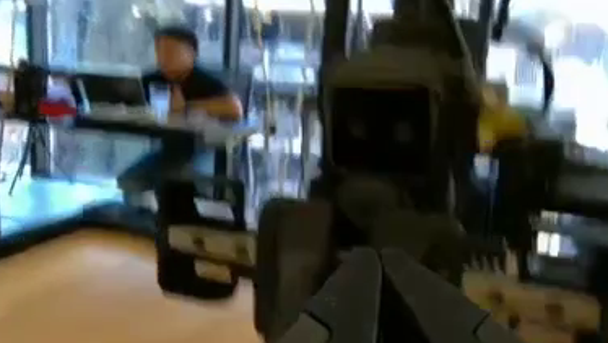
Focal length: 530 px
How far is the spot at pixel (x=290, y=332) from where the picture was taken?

0.07 metres

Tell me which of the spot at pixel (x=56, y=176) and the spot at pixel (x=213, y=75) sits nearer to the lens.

The spot at pixel (x=213, y=75)

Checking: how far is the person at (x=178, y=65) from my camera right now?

2.71 metres

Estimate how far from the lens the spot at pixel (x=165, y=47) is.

2.69 metres

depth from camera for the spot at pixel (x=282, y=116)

3.46 metres

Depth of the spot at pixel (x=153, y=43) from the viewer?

2.70 metres

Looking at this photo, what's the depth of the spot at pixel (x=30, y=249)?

0.58 metres

